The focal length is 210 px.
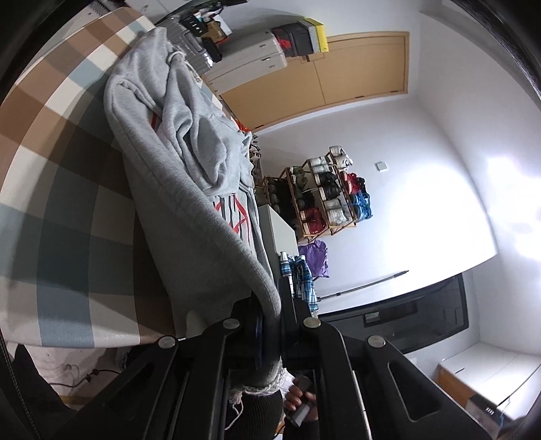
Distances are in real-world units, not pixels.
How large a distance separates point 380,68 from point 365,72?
0.211 meters

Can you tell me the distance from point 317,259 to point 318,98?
187.1cm

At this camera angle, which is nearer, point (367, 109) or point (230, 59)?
point (230, 59)

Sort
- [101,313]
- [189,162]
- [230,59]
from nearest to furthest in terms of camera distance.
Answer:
[101,313] → [189,162] → [230,59]

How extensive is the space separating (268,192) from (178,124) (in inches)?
62.36

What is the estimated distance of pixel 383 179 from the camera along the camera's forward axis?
1823 millimetres

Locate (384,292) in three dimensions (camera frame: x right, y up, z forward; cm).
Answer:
(99.7, -52.2, 155.7)

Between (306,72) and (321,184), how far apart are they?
4.218ft

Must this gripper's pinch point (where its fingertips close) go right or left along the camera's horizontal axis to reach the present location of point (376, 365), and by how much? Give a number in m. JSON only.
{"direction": "right", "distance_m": 0.037}

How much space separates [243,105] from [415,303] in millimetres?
3216

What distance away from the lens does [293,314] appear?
89mm

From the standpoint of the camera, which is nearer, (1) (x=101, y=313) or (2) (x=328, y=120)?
(1) (x=101, y=313)

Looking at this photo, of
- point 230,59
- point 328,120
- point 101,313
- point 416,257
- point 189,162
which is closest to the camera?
point 101,313

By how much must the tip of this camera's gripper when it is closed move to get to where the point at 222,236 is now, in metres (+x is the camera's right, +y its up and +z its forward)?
(-0.021, 0.033, -0.035)

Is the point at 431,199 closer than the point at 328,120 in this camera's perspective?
Yes

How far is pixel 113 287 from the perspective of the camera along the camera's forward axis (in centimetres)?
17.8

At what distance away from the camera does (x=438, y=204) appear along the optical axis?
155.1 centimetres

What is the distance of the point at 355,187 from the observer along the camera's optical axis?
5.381 ft

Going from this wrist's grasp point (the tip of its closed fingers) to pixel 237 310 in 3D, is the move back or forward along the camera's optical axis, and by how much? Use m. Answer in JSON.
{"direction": "back", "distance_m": 0.035}

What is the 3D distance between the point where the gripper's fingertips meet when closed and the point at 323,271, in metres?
1.595

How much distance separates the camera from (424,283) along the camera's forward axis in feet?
4.731

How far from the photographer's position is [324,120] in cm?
225.4

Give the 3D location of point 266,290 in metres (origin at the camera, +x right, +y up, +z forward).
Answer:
(-0.001, -0.026, 0.093)

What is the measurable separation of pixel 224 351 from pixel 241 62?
1.648 meters

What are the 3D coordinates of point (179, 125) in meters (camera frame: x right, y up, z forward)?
(-0.154, 0.182, 0.300)

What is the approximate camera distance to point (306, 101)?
210.4cm

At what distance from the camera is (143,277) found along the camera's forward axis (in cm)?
22.2
